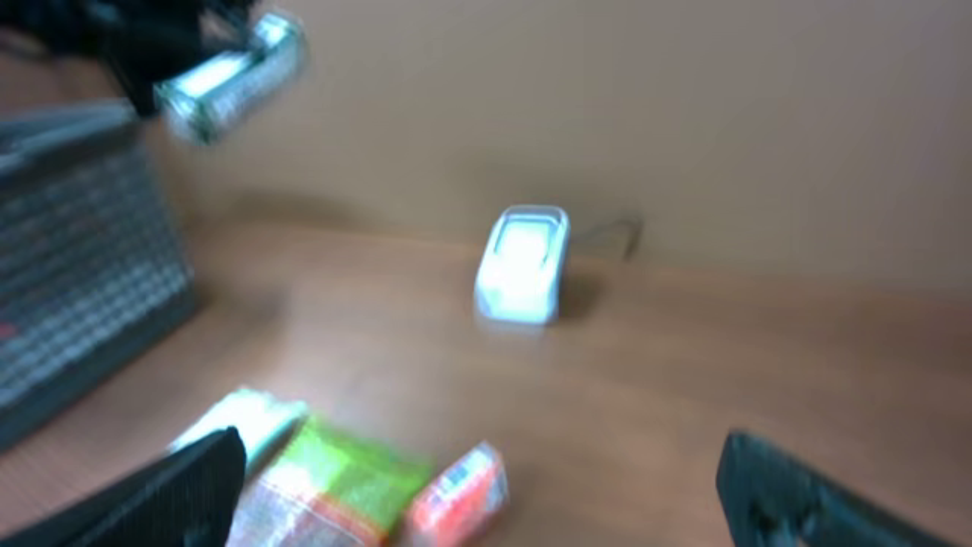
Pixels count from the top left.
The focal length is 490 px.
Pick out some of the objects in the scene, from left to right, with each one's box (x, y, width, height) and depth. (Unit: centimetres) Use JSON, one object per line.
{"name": "gray plastic basket", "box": [0, 102, 196, 348], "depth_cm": 58.5}
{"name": "green snack bag", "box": [228, 418, 205, 129], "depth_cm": 41.1}
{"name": "red snack packet", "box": [407, 442, 102, 105], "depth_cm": 35.1}
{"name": "white rectangular device", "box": [474, 205, 96, 120], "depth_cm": 57.5}

